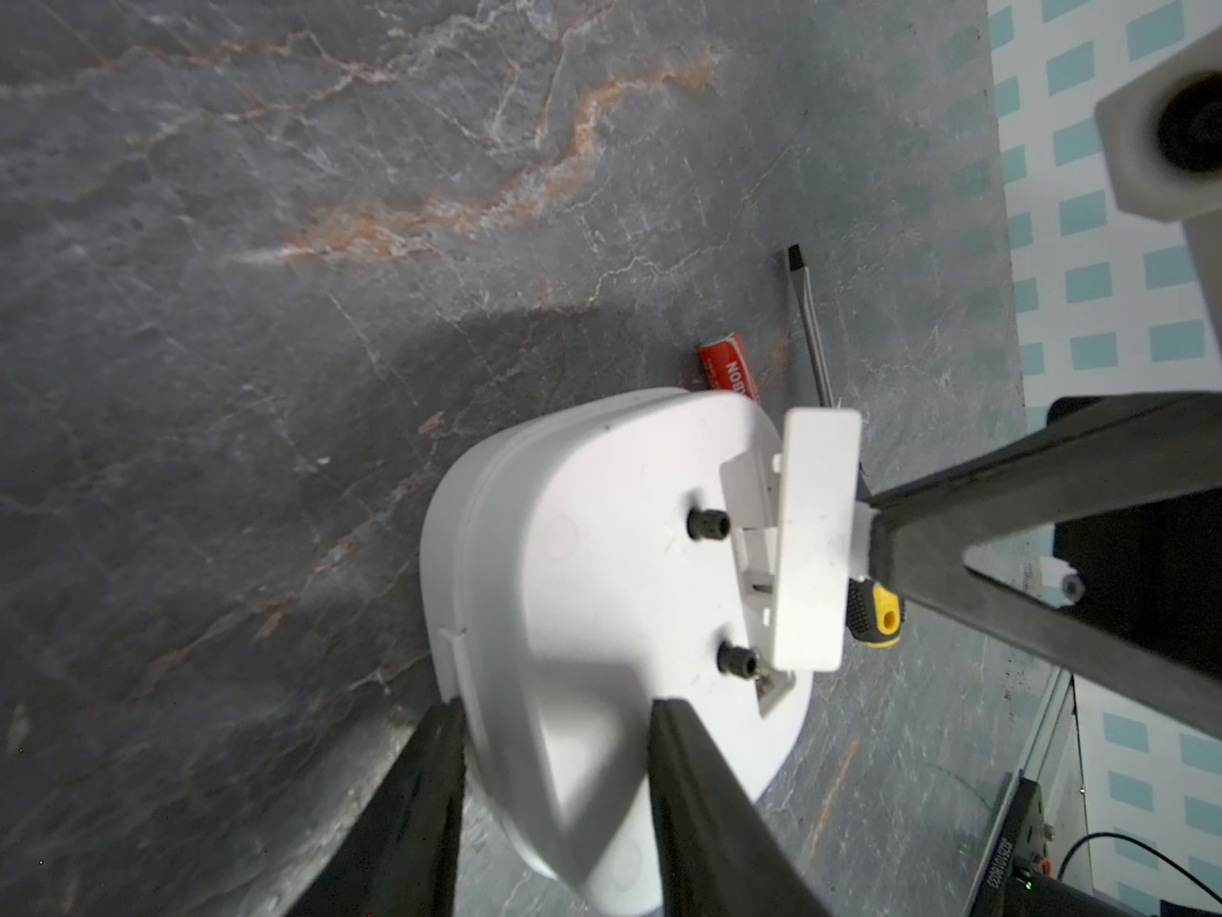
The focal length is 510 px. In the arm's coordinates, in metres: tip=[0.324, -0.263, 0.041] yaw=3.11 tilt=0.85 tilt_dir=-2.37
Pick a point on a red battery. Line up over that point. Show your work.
Red battery: pixel (728, 371)
Going straight down, the gripper lands at: (549, 735)
Error right in the picture ~ 0.089 m
Error up in the picture ~ 0.080 m
Picture right, in the arm's axes = (cos(yaw), sin(yaw)) = (cos(3.11), sin(3.11)) = (-1.000, 0.032)
Picture up, in the arm's axes = (-sin(yaw), cos(yaw)) = (-0.032, -1.000)
Move = error right * picture right + error up * picture up = 0.089 * (-1.000, 0.032) + 0.080 * (-0.032, -1.000) = (-0.092, -0.077) m
Target = tip + move = (0.324, -0.263) + (-0.092, -0.077) = (0.232, -0.340) m
Length of the move = sqrt((-0.092)**2 + (-0.077)**2) = 0.120 m
Lined up already (within 0.02 m)? 0.120 >= 0.02, so no
